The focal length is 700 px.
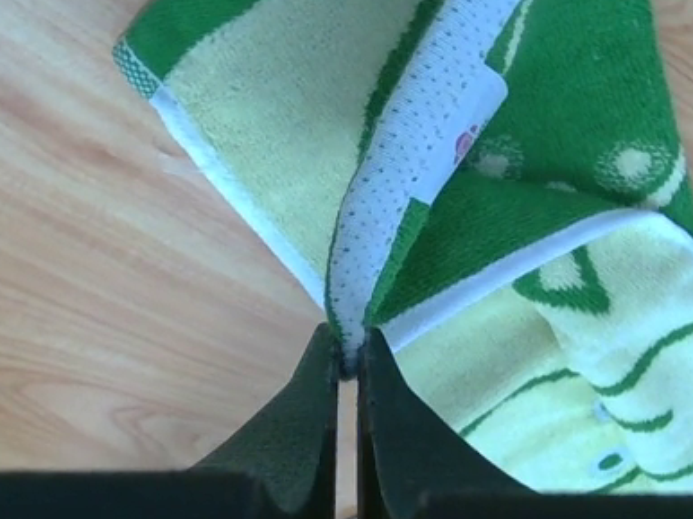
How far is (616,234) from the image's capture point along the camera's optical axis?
0.219m

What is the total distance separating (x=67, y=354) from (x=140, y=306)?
2.9 cm

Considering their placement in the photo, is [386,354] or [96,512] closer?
[96,512]

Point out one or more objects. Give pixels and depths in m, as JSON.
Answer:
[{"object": "cloth", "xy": [559, 139], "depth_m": 0.203}]

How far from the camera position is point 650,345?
252 millimetres

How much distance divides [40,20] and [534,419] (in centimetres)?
22.3

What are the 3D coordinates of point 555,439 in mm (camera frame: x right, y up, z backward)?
(87, -74, -289)

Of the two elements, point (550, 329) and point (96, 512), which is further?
point (550, 329)

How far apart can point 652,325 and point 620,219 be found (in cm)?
5.7

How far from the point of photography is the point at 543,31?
18.5 centimetres

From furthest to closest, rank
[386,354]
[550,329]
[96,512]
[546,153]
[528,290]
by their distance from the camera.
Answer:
[550,329] > [528,290] > [546,153] > [386,354] > [96,512]

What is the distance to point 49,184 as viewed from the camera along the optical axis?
0.601ft

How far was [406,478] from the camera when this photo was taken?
0.242ft

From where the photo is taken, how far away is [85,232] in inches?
7.63

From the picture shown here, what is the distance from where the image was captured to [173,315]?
217 millimetres

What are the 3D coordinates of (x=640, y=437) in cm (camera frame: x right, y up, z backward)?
(11.7, -7.1, -27.8)

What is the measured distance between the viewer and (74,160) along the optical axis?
18.1 centimetres

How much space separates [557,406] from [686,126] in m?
0.120
